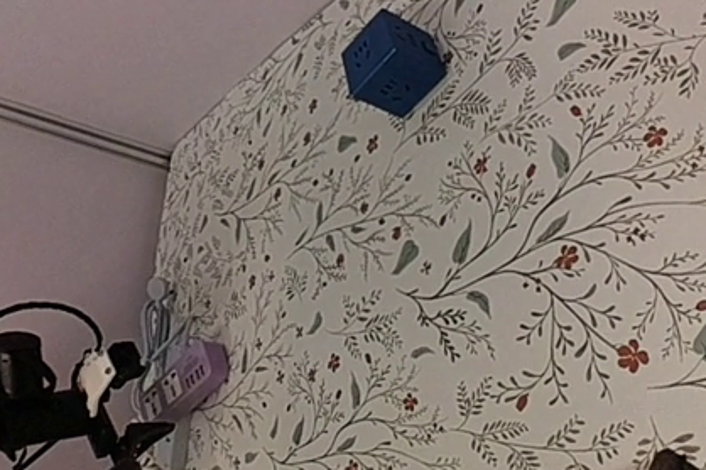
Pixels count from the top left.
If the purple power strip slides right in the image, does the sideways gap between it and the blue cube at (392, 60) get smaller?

Yes.

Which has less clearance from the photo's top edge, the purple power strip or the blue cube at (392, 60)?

The blue cube.

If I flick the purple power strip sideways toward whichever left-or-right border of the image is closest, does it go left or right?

Left.

